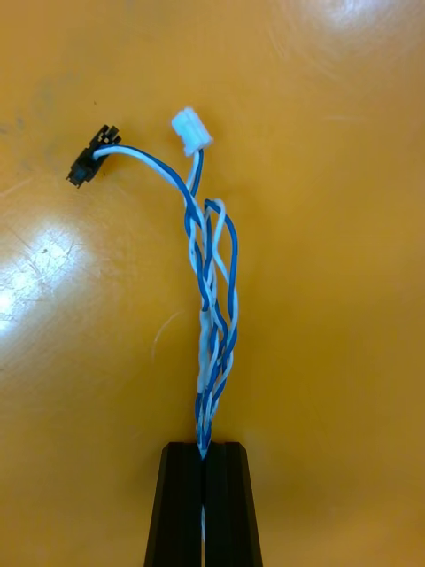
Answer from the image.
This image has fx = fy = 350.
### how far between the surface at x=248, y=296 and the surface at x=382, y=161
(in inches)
1.7 inches.

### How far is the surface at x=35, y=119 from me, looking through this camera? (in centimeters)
7.9 centimeters.

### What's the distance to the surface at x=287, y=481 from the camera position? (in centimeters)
10.3 centimeters.

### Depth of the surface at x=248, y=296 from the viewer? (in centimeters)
8.8 centimeters.

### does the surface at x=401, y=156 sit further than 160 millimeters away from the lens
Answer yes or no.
No.

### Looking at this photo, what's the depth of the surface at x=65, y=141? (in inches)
3.1 inches.

